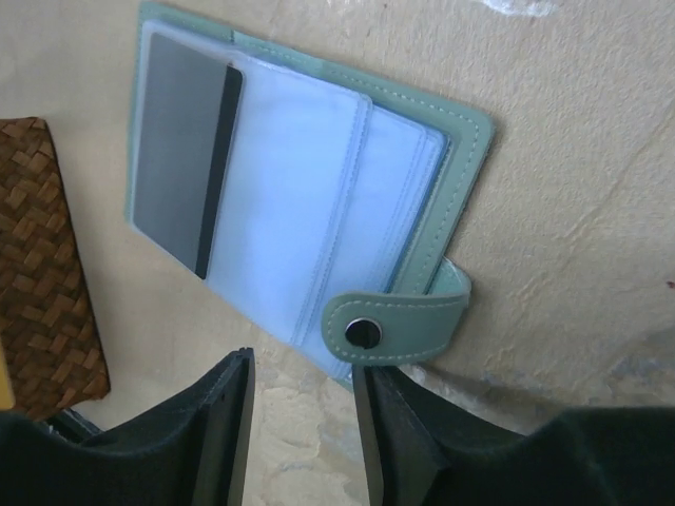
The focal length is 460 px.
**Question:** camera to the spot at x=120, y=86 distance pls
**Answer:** around 22.0 centimetres

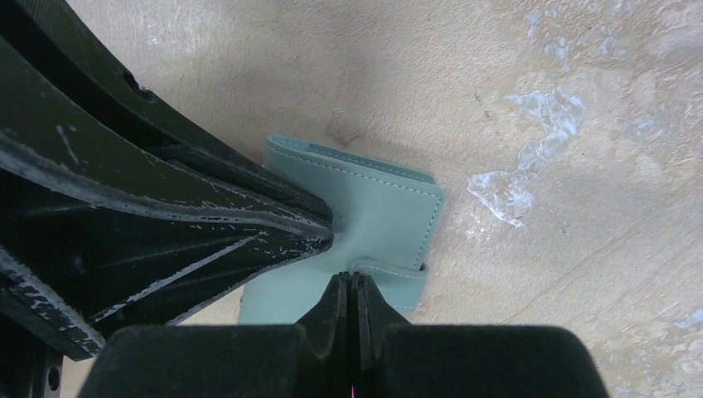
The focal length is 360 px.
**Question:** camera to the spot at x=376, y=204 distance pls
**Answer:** around 15.0 centimetres

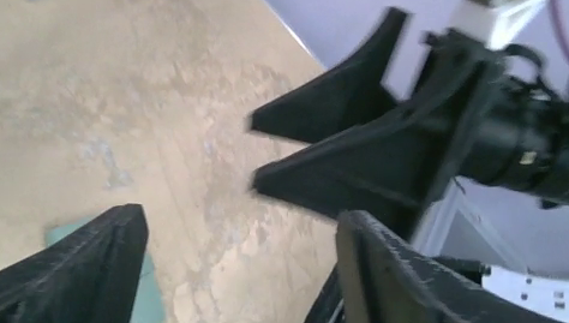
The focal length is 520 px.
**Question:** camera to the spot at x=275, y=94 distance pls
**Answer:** around 67.6 centimetres

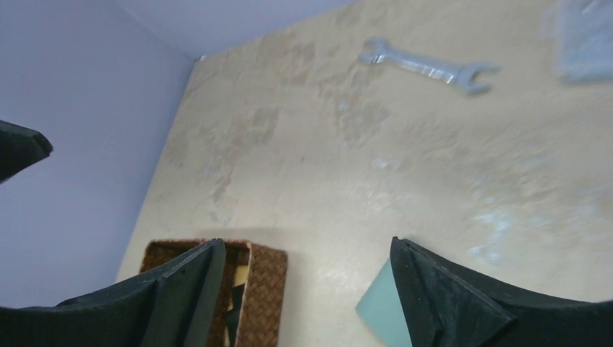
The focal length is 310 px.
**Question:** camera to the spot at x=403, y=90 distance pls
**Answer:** around 44.8 centimetres

